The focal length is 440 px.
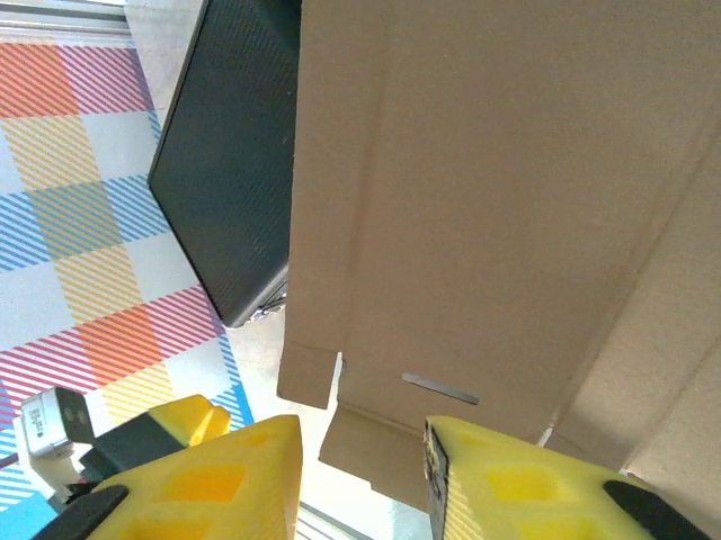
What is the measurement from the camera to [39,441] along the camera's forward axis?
28.7 cm

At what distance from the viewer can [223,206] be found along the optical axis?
405 millimetres

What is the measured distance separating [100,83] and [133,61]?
0.201 ft

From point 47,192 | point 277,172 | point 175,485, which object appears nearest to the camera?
point 175,485

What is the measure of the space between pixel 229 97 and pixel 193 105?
0.193ft

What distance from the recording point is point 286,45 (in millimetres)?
288

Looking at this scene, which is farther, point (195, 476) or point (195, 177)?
point (195, 177)

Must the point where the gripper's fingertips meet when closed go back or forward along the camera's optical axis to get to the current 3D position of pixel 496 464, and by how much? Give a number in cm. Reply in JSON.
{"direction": "back", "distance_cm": 2.2}

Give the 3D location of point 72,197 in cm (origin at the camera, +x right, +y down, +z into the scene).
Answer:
(-36.2, -9.5, 56.2)

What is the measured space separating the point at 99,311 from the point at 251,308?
0.899ft

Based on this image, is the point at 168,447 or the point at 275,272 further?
the point at 275,272

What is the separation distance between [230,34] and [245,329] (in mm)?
370

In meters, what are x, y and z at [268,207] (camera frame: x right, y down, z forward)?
(-0.070, -0.052, 0.356)

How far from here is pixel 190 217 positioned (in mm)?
457

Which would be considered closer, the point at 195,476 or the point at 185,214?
the point at 195,476

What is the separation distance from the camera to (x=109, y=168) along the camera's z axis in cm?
59.4

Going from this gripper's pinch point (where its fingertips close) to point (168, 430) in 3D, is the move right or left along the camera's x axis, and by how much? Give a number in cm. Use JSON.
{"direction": "left", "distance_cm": 11.7}

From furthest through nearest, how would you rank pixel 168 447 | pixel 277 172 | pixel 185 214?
pixel 185 214, pixel 277 172, pixel 168 447

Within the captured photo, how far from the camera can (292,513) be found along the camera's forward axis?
0.276 ft

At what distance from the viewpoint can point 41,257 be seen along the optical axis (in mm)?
537

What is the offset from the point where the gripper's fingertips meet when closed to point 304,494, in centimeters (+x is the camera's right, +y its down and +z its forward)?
(-7.2, 27.7, 52.2)

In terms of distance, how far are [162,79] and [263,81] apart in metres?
0.306

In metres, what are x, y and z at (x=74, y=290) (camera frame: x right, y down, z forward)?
(-0.358, 0.025, 0.560)

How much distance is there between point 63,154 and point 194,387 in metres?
0.364

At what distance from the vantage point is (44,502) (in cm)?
52.7

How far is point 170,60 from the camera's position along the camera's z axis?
518 millimetres

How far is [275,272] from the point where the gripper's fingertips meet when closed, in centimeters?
30.0
